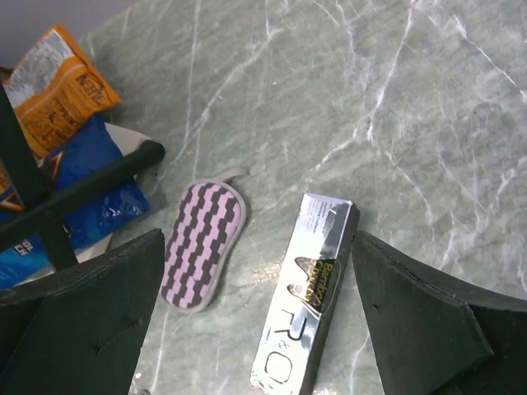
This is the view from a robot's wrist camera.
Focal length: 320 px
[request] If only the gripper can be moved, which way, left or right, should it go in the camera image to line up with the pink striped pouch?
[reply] left
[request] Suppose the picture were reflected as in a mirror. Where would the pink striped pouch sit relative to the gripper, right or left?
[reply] right
